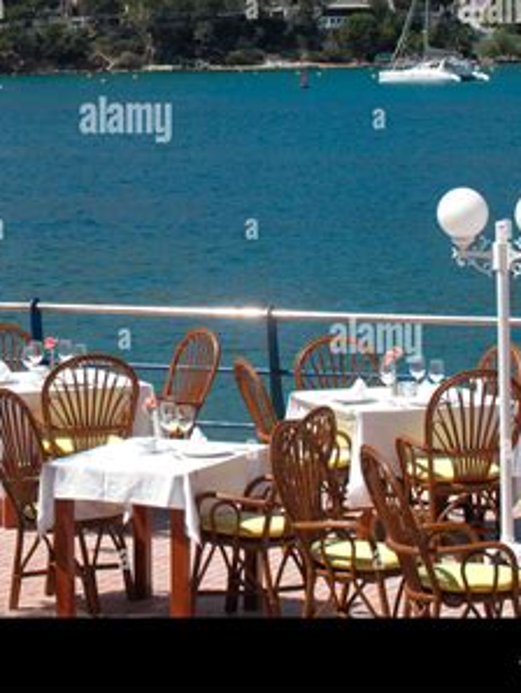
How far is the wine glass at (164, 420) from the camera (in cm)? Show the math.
Endpoints: (162, 399), (165, 436)
True span ≈ 15.7 cm
Apparent span = √((165 - 162)² + (436 - 399)²) = 37 px
Focal length ≈ 2070 px
Distance from the camera = focal length × true span / apparent span = 2070 × 15.7 / 37 = 878.4 cm
